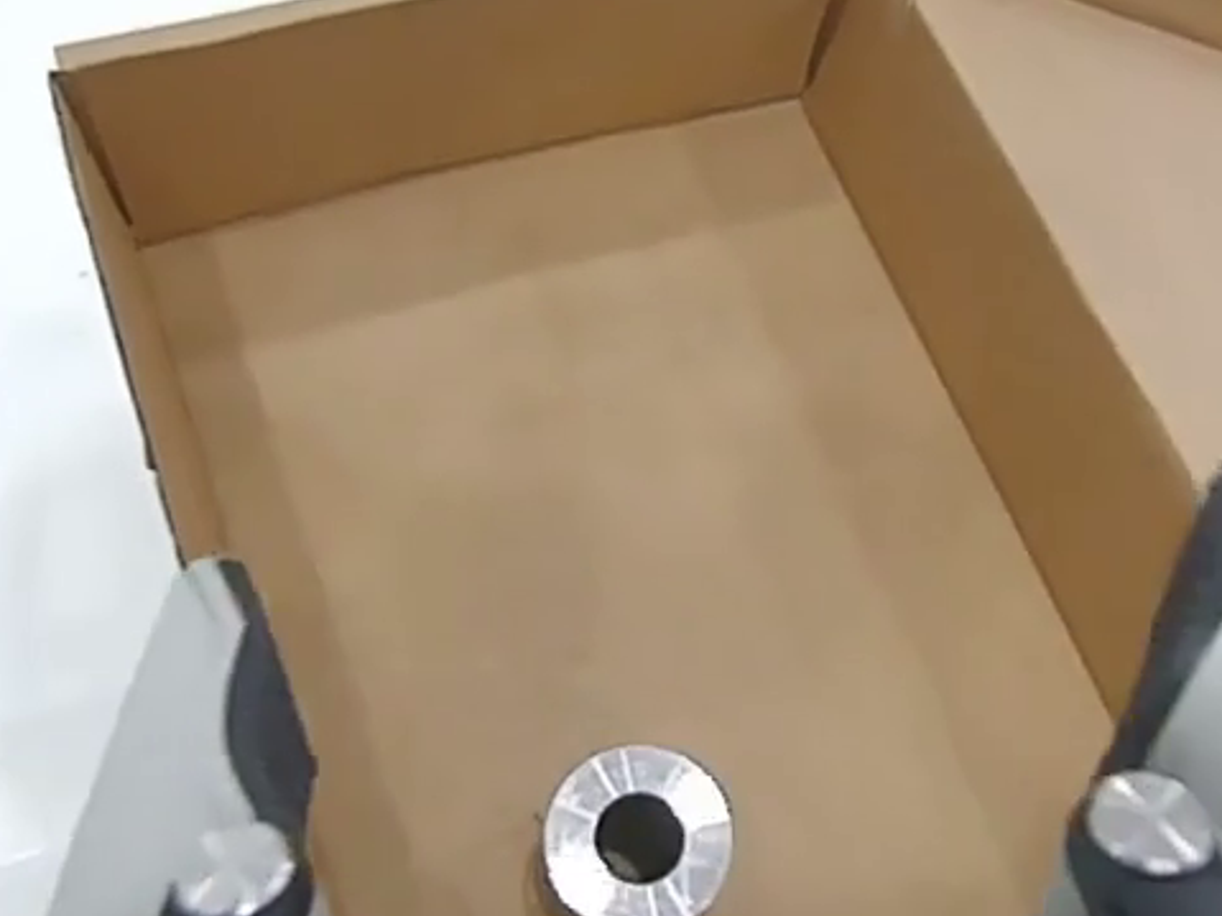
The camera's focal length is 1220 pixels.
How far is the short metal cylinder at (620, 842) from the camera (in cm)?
25.3
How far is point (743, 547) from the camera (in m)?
0.32
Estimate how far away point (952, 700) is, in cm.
31.4
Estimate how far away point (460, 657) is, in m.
0.30
